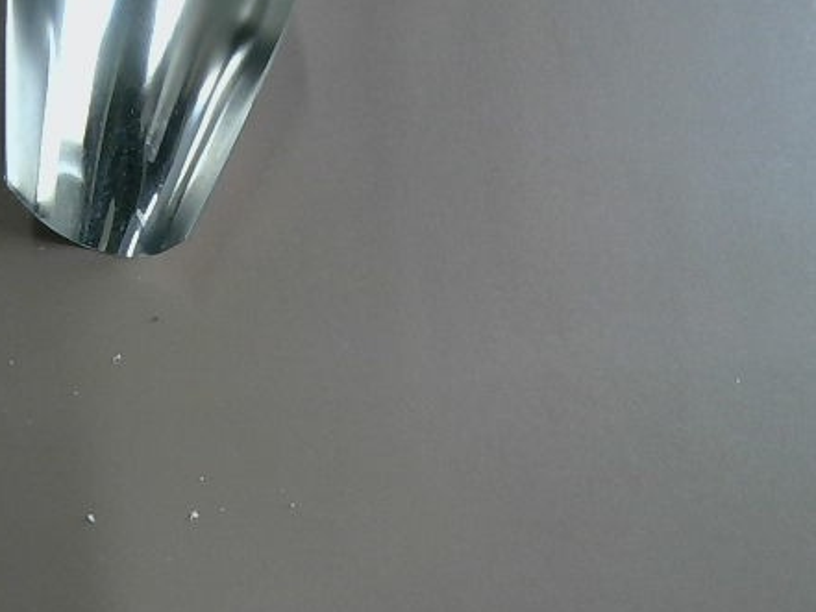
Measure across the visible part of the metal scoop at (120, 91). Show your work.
Physical size ~ 8.8 cm
Edge pixels: (4, 91), (259, 91)
Size in the image = 259 - 4 = 255 px
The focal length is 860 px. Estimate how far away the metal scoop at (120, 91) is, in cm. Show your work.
Distance from the camera = focal length * physical size / size in the image = 860 * 8.8 / 255 = 29.7 cm
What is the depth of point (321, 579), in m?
0.333
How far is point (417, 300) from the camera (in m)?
0.334
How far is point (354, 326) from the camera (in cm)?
33.2
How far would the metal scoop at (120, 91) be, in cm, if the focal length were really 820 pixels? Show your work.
Distance from the camera = focal length * physical size / size in the image = 820 * 8.8 / 255 = 28.3 cm
